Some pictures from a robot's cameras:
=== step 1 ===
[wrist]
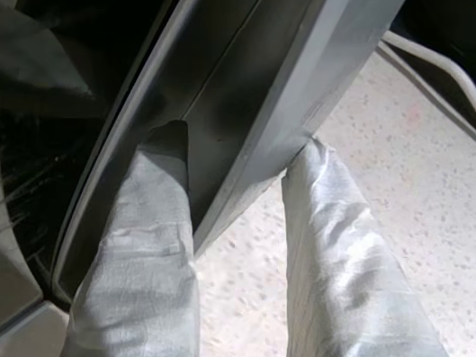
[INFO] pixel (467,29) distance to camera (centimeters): 43.3
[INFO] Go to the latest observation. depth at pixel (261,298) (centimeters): 31.1
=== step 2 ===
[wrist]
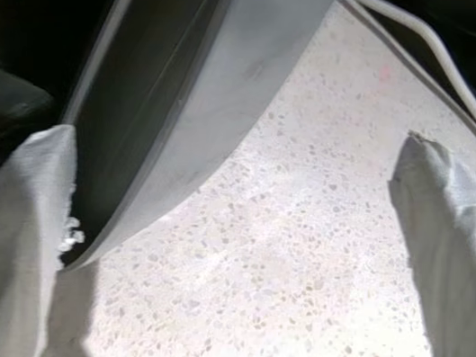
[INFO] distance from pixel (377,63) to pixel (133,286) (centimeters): 26.6
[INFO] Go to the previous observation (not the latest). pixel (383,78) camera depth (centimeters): 41.8
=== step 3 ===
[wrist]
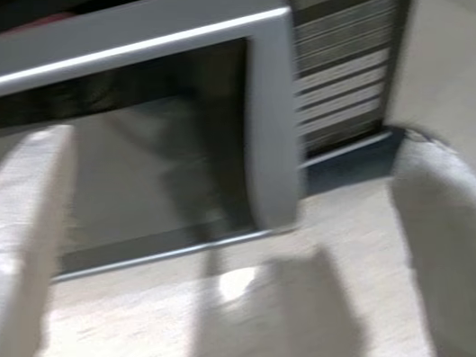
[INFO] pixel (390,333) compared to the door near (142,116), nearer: door near (142,116)
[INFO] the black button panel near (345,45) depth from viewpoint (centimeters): 39.1
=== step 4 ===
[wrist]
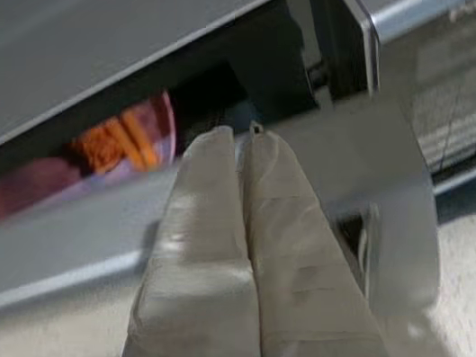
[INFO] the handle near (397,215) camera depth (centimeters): 17.6
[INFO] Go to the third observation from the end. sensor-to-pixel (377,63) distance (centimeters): 45.4
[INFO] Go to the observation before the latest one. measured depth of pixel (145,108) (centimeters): 32.7
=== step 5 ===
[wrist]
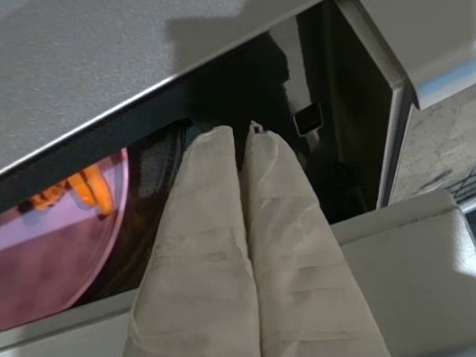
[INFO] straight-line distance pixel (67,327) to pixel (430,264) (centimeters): 7.4
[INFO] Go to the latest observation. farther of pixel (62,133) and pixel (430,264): pixel (62,133)
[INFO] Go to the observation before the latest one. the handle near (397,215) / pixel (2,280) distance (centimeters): 13.4
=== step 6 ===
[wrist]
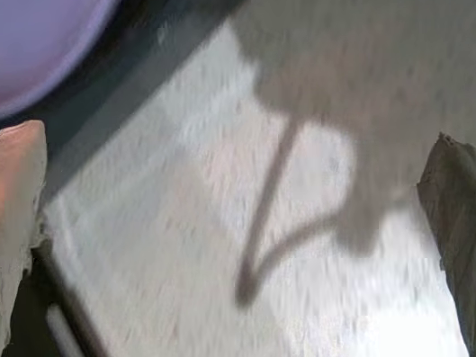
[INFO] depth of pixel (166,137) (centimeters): 27.9
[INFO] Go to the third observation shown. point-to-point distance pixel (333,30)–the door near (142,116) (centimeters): 13.5
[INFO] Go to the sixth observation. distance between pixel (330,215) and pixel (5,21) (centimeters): 15.7
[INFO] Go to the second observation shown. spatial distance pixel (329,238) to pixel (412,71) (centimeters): 17.7
